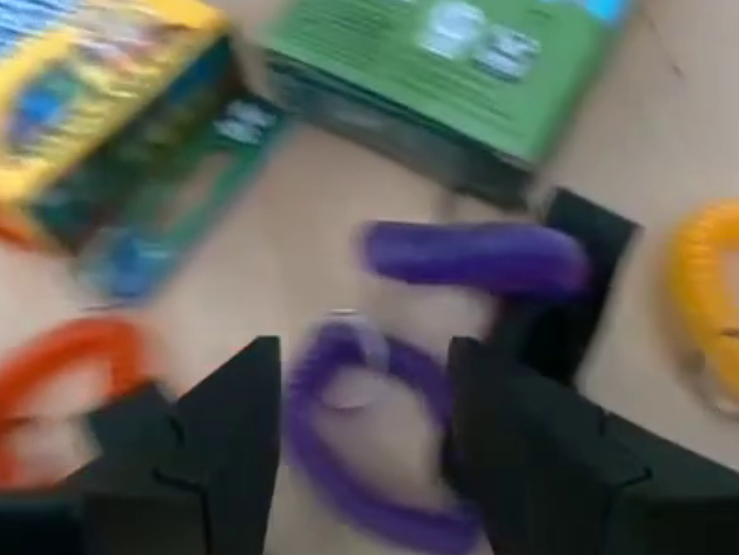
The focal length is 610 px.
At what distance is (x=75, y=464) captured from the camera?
0.473ft

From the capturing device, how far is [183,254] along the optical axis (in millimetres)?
157

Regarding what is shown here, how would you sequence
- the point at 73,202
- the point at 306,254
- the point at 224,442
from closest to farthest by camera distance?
1. the point at 224,442
2. the point at 73,202
3. the point at 306,254

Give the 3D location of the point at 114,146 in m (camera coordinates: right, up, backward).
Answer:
(-0.060, 0.031, -0.137)

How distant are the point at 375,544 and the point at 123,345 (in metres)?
0.077

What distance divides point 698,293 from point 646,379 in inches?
0.88

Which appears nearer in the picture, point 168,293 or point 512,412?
point 512,412

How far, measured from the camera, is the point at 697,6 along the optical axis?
16.7cm

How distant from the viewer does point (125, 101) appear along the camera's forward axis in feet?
0.452

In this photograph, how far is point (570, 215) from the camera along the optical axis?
0.133 meters

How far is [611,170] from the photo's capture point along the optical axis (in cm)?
15.7

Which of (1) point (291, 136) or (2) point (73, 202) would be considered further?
(1) point (291, 136)

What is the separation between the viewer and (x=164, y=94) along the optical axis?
141 mm

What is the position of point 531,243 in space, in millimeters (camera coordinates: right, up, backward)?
(29, 6, -113)

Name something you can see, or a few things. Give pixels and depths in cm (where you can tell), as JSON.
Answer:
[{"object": "black clip", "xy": [572, 332], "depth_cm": 12.3}, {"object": "purple ring", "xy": [373, 433]}]

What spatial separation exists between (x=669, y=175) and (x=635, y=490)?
0.381 feet

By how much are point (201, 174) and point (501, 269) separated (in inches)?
3.55

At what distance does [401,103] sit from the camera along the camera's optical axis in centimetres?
13.6
